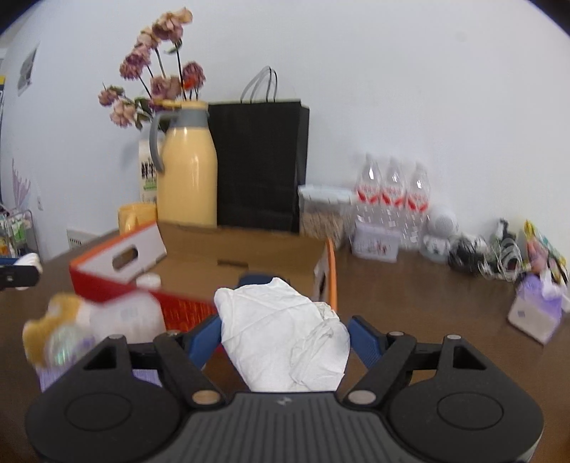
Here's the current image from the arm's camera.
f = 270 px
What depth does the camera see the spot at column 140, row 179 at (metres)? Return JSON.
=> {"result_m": 0.589}
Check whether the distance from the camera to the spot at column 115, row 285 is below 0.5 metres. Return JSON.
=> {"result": true}
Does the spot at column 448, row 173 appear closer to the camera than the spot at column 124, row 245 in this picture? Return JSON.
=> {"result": false}
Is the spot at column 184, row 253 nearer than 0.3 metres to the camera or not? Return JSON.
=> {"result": false}
